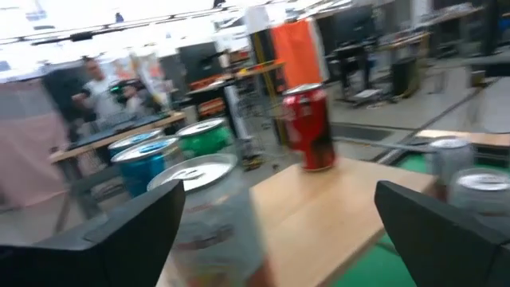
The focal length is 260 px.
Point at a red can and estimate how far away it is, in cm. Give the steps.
Position in the image: (305, 102)
Opposite edges: (287, 130), (329, 124)
Span in the image = sqrt((329 - 287)^2 + (130 - 124)^2) = 42 px
Physical span: about 6.0 cm
Depth = focal length * physical span / span in the image = 260 * 6.0 / 42 = 37.1 cm
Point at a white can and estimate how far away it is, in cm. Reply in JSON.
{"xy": [218, 254], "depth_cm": 15.5}
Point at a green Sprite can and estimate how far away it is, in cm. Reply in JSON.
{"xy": [205, 135], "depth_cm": 27.7}
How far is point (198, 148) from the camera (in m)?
0.276
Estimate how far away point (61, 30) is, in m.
3.707
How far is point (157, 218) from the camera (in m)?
0.082
